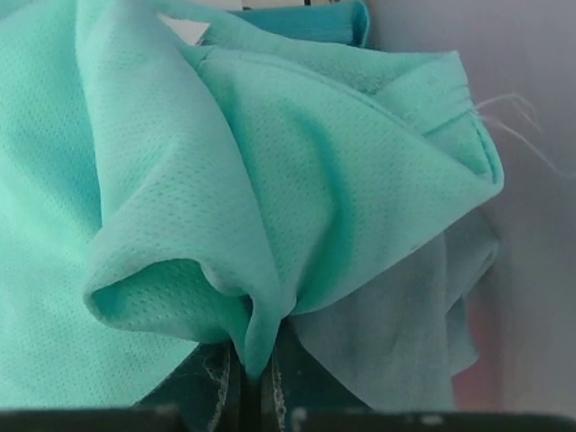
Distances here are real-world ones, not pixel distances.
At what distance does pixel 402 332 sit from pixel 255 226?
2.78 inches

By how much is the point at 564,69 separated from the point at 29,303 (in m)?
0.160

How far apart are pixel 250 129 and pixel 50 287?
7.4cm

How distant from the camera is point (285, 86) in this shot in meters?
0.128

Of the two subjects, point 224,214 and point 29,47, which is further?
point 29,47

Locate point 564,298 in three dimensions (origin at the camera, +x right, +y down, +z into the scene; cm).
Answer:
(7.7, 2.3, 14.4)

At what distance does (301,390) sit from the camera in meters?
0.083

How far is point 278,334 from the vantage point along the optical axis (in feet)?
0.377

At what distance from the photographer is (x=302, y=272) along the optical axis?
0.415 ft

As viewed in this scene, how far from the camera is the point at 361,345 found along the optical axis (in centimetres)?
15.1

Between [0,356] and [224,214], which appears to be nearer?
[224,214]

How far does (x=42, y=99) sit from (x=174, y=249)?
0.069m

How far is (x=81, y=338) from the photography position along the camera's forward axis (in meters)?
0.138

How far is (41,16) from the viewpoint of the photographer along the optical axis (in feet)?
0.453

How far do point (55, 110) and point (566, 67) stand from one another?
0.134 meters

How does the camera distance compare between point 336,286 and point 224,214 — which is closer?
point 224,214

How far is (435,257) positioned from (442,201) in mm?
35

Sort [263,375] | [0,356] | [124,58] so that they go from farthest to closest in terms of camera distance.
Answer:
[0,356], [124,58], [263,375]

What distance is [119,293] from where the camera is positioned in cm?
10.8

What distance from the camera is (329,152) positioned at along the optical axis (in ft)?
0.425

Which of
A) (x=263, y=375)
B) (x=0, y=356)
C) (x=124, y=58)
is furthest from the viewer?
(x=0, y=356)

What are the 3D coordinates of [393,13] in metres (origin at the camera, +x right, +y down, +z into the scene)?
(0.052, -0.101, 0.263)

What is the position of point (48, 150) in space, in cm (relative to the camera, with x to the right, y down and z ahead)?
(-6.4, -1.8, 13.5)
